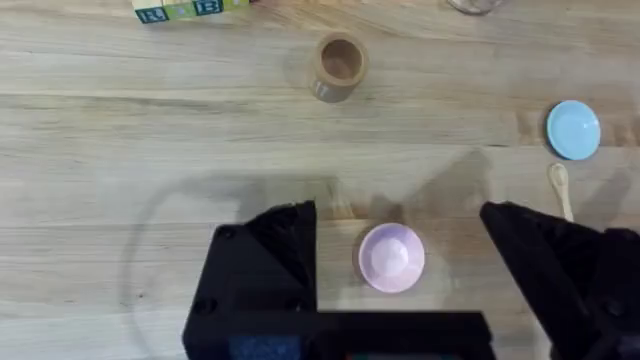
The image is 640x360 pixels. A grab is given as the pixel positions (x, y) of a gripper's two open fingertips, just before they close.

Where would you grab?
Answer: [[379, 294], [399, 220]]

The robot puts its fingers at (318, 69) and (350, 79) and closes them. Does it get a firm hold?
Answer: No

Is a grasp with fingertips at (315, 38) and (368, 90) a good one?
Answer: Yes

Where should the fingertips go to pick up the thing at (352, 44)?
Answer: [[304, 51], [366, 88]]

